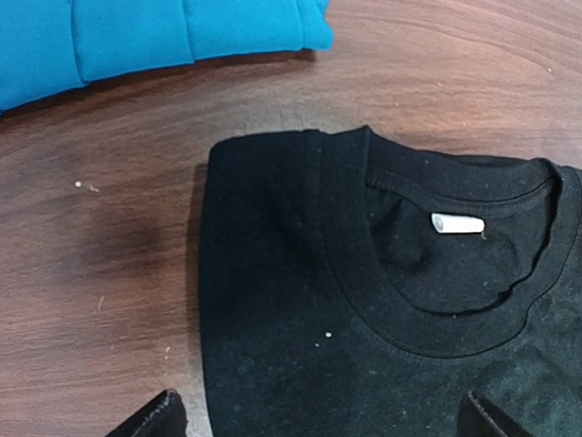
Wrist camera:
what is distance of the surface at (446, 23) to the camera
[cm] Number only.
19.8
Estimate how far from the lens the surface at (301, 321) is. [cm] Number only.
14.0
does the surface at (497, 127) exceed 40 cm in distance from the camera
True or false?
False.
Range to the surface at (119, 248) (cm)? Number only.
15.7
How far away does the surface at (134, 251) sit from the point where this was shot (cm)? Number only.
15.8
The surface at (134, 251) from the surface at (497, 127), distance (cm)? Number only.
22.8
